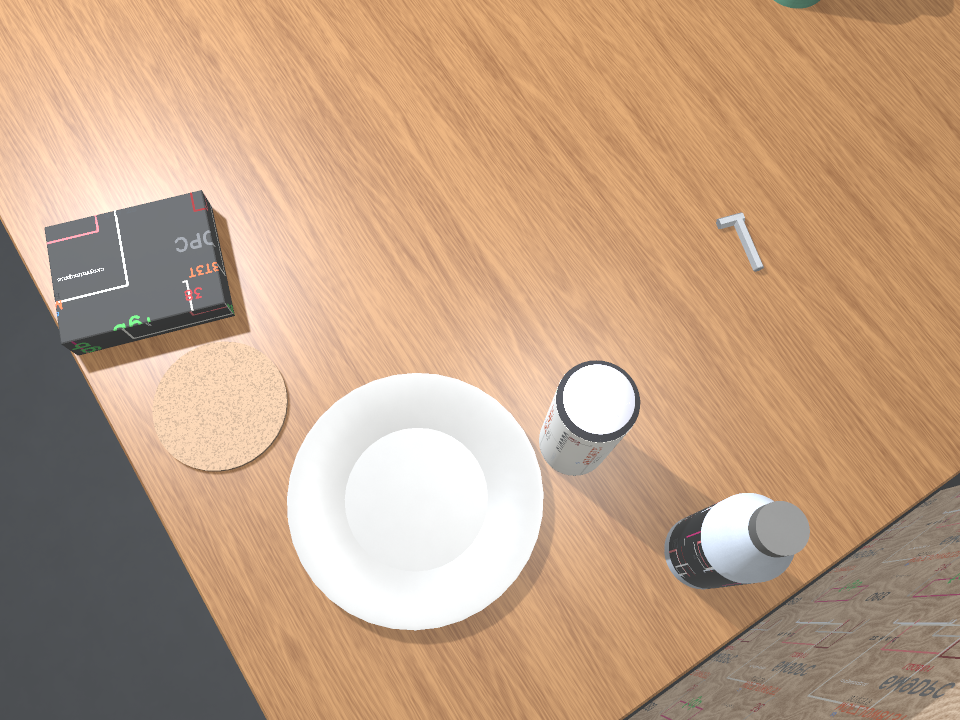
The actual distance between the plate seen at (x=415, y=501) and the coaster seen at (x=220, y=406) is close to 16.9 cm.
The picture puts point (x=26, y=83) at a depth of 73.4 cm.
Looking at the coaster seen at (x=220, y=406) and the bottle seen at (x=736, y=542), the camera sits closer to the bottle.
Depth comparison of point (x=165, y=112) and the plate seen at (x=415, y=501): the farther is point (x=165, y=112).
